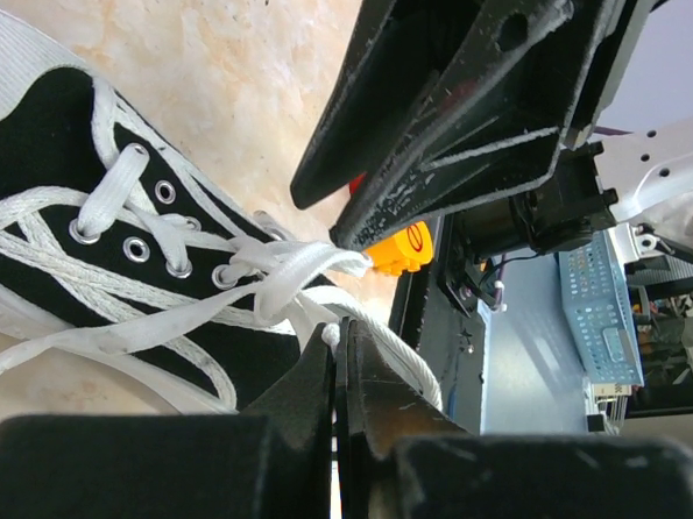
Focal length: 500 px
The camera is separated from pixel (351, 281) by 35.1 cm.
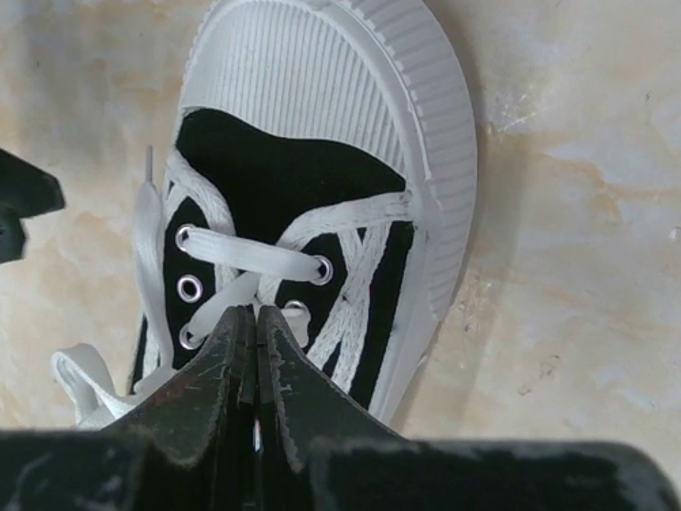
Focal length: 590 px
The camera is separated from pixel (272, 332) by 11.9 cm.
